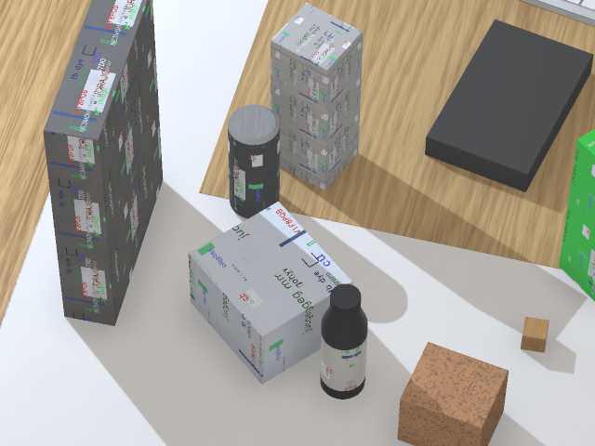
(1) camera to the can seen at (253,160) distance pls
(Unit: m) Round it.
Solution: Approximately 2.6 m.
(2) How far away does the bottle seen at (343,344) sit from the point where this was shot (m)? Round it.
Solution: Approximately 2.5 m.
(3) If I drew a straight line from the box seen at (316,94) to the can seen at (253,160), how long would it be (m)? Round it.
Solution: Approximately 0.1 m.
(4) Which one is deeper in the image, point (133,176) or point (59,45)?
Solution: Point (59,45).
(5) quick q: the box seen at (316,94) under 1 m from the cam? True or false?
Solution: False.
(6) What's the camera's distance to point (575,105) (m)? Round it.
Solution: Approximately 2.8 m.
